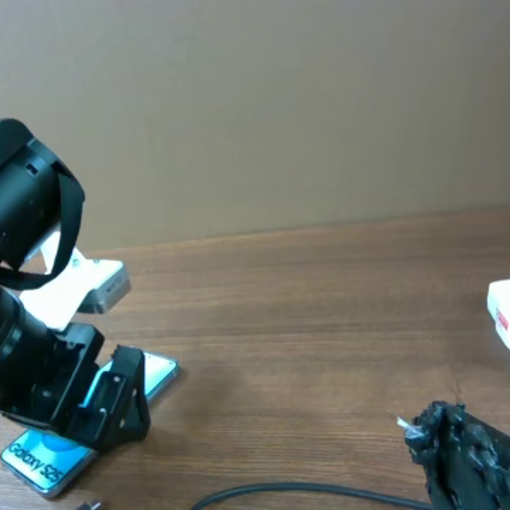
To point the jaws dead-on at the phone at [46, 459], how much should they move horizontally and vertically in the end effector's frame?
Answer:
4.4 inches to the left / 7.7 inches down
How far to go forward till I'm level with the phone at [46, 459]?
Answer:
6.4 inches
